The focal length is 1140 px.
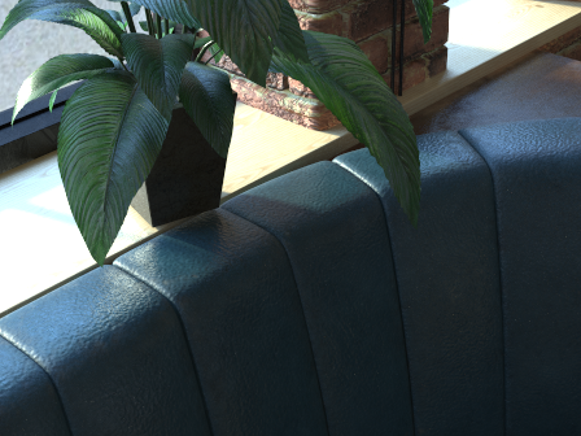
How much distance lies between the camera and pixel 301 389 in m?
1.43

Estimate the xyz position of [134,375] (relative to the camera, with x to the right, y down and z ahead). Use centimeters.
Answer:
(-17, 17, 124)

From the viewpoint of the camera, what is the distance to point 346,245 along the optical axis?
4.78 feet

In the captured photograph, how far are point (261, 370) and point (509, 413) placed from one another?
0.45 m

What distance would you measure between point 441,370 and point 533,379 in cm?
15

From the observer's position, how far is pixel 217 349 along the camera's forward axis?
1326mm

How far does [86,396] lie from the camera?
1.20m

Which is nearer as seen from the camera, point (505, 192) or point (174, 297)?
point (174, 297)

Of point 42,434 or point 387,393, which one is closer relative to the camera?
point 42,434

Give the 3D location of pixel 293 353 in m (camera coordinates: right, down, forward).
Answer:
(0.00, 0.16, 1.41)

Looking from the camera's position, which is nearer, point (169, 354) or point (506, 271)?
point (169, 354)

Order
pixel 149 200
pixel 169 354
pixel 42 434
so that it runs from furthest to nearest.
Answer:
pixel 149 200 → pixel 169 354 → pixel 42 434

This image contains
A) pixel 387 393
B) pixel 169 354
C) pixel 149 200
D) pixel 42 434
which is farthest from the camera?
pixel 387 393

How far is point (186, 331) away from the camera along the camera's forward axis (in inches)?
51.3

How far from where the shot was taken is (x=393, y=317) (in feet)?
5.00

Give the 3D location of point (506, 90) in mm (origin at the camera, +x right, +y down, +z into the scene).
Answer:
(347, -206, 1837)

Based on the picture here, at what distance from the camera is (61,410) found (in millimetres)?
1191

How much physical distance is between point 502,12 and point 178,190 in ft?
2.99

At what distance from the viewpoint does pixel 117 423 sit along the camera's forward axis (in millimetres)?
1233

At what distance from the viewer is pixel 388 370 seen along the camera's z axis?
1.53 meters

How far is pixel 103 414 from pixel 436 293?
521mm

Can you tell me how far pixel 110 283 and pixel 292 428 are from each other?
11.7 inches

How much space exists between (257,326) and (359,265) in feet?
0.59
